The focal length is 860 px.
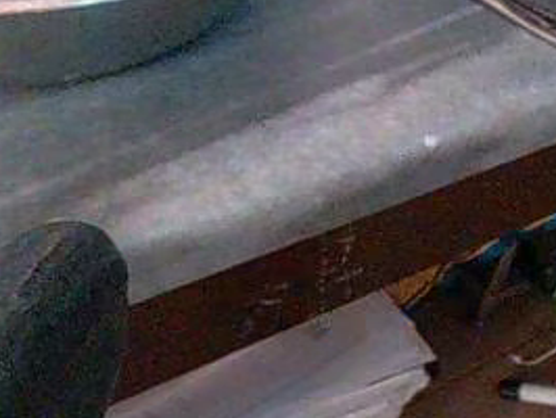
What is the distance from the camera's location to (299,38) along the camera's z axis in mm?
231

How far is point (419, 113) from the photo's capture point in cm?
20.7

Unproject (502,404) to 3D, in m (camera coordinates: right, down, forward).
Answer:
(0.284, 0.247, 1.049)

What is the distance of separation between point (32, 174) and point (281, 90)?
2.53 inches

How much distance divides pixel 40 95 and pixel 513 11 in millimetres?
133

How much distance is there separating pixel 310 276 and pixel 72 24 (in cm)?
7.8

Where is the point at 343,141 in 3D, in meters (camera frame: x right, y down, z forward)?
(0.015, -0.016, 0.197)

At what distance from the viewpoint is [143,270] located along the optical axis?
0.170 meters

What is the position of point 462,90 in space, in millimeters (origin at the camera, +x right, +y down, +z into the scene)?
(48, -30, 216)

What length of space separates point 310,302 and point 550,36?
102mm

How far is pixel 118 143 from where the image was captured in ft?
0.621

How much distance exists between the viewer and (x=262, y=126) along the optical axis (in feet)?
0.651

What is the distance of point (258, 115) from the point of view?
201 mm

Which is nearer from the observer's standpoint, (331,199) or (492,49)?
(331,199)

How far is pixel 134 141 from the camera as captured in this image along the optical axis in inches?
7.50

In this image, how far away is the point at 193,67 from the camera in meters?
0.215

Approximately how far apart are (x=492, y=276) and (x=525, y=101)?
0.900 meters

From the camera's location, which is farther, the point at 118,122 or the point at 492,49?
the point at 492,49

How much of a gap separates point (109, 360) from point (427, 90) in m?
0.139

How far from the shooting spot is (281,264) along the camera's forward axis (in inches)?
7.57
